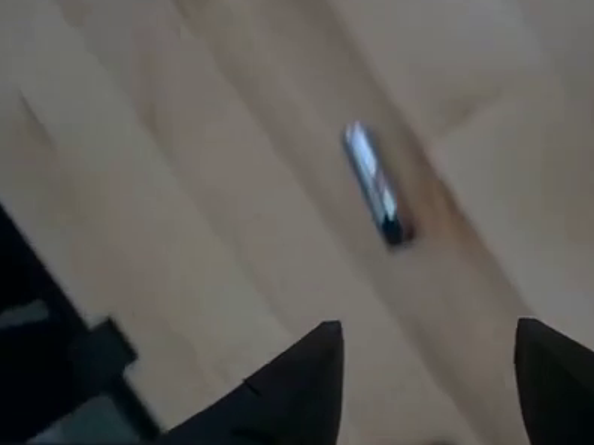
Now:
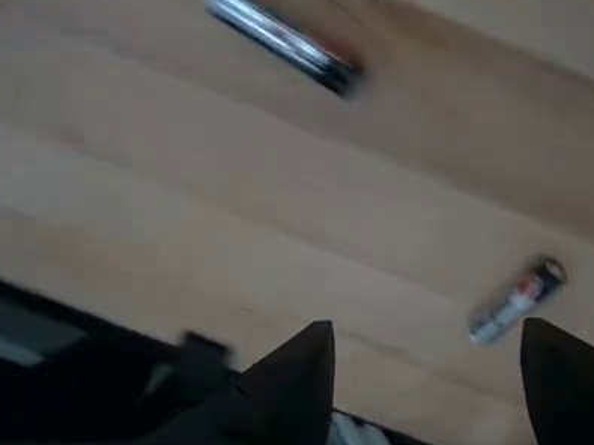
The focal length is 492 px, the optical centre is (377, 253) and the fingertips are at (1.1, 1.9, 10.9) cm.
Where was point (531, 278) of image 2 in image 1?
out of view
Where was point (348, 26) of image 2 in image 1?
[424, 207]
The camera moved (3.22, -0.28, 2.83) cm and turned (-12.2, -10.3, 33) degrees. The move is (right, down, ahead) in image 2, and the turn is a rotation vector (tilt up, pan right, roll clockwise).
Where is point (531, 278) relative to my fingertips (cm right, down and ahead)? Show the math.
Same point in image 1: out of view, so can't triangulate
Depth by eye ≈ 17.5 cm
Right of the camera = (x − centre x) × depth / focal length = (531 − 377) × 17.5 / 492 = 5.5 cm
Down from the camera = (y − centre y) × depth / focal length = (278 − 253) × 17.5 / 492 = 0.9 cm
From the fingertips = (right, down, depth) − fingertips = (5.5, 0.9, 17.5) − (1.1, 1.9, 10.9) = (4.4, -1.0, 6.6) cm
Between the fingers? no
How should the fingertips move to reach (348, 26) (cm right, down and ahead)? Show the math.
Same point in image 1: (424, 207)
Lens distortion: small
Without the rotation = (424, 207) rotated by (12.2, 10.3, -33) degrees = (449, 54)
Parallax in x = 449 − 348 = 101 px
Pixels from centre = 449 − 377 = 72 px
Depth = (focal length × move right − pixels from centre × move ahead) / parallax = (492 × 3.22 − 72 × 2.83) / 101 = (1584.24 − 203.76) / 101 = 1380.48 / 101 = 13.7 cm
Right of the camera = (x − centre x) × depth / focal length = (348 − 377) × 13.7 / 492 = -0.8 cm
Down from the camera = (y − centre y) × depth / focal length = (26 − 253) × 13.7 / 492 = -6.3 cm
From the fingertips = (right, down, depth) − fingertips = (-0.8, -6.3, 13.7) − (1.1, 1.9, 10.9) = (-1.9, -8.2, 2.8) cm
Between the fingers? no
